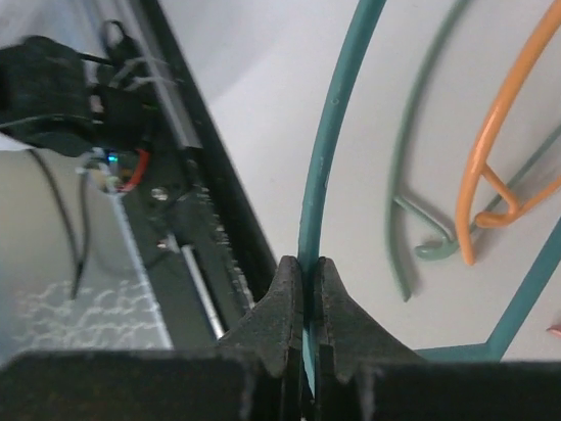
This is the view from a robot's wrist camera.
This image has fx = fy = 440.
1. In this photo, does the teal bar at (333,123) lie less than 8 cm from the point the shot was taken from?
No.
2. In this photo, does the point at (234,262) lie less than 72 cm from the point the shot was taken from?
Yes.
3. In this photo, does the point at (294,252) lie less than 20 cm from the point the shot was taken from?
No.
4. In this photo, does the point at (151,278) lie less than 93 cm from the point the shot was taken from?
Yes.
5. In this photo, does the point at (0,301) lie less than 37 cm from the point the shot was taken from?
No.
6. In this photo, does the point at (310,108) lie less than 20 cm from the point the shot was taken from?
No.
